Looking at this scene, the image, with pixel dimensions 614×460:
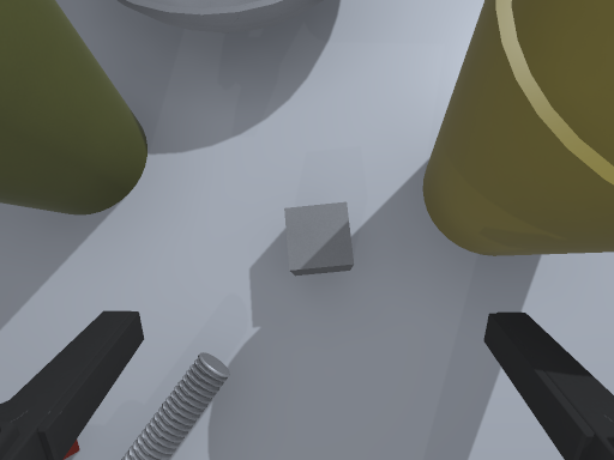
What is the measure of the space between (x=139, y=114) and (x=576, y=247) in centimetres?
20.0

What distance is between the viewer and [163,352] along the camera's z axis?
0.17 m

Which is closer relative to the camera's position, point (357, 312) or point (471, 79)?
point (471, 79)

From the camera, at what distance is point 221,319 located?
0.17 m

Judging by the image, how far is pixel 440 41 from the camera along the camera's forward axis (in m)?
0.20

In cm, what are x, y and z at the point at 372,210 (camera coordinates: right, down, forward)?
(3.2, -1.0, 17.9)

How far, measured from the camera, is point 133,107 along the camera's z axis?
198mm

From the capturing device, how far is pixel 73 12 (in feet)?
0.70

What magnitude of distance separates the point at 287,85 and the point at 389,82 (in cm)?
5.3

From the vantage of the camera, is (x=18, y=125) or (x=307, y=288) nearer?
(x=18, y=125)

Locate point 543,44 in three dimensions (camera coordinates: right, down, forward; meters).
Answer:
(0.083, -0.065, 0.130)

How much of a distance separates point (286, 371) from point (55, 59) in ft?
0.47

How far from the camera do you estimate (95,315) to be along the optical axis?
176 millimetres

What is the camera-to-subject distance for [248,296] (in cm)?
17.4

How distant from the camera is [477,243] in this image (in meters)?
0.15

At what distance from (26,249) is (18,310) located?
0.098 feet

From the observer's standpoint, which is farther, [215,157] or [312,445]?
[215,157]
